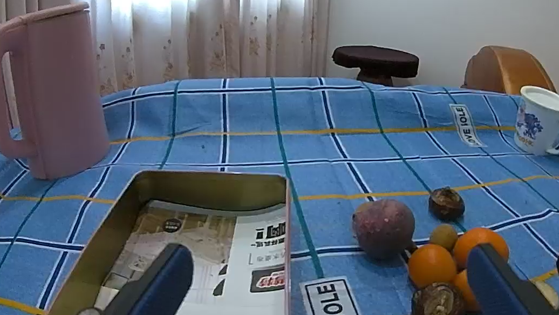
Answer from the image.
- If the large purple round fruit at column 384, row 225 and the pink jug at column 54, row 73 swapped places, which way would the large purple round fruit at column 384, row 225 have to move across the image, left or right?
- Left.
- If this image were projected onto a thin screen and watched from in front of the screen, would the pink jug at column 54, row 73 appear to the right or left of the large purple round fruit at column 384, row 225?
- Left.
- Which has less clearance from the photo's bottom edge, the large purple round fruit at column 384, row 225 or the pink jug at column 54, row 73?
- The large purple round fruit.
